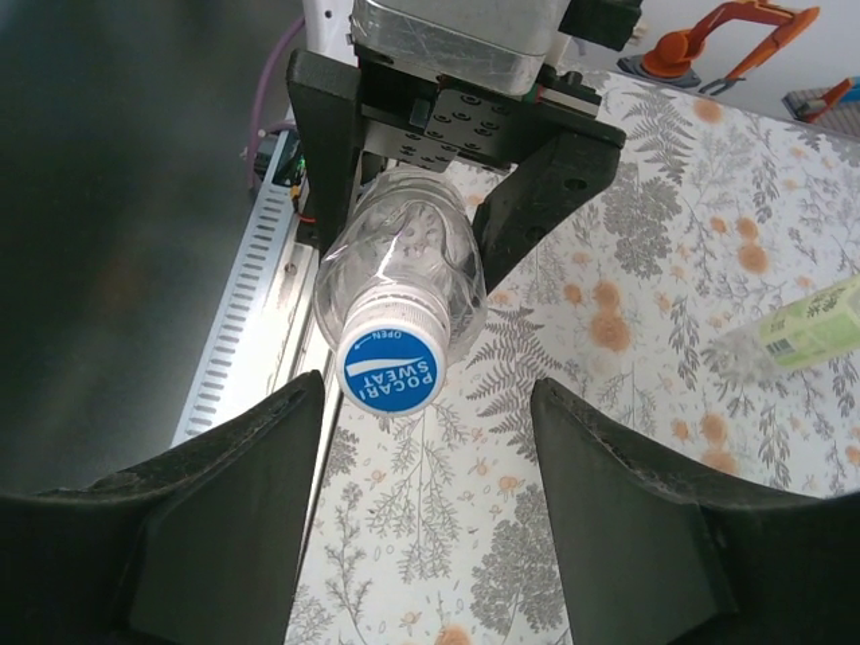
### If I'm looking through this camera, how far away is the white cap at <393, 362>?
[a] 27.6 cm [b] 13.6 cm
[b]

### Measure the sideways offset of the white cap at <393, 362> from the jaws.
Left by 0.8 cm.

